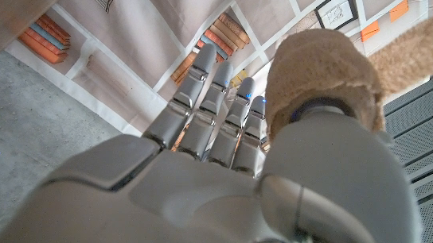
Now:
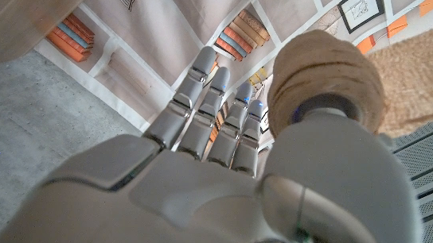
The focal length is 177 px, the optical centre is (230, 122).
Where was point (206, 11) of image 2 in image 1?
[186, 14]
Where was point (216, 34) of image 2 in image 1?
[197, 37]
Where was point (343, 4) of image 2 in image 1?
[319, 9]
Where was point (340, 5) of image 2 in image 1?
[316, 10]
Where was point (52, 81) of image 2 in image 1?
[26, 83]
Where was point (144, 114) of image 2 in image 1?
[126, 116]
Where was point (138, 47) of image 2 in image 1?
[117, 49]
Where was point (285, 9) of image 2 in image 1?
[264, 13]
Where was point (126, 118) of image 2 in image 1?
[107, 121]
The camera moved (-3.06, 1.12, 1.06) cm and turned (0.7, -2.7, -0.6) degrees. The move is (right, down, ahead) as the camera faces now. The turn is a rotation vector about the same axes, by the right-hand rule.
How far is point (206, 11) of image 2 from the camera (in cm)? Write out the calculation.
Match in image 1: (186, 14)
Lens distortion: small, but non-square pixels can throw off triangulation
Depth ≈ 49.1 cm
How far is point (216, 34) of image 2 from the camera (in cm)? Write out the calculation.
Match in image 1: (197, 37)
Lens distortion: small, but non-square pixels can throw off triangulation
Depth ≈ 52.5 cm
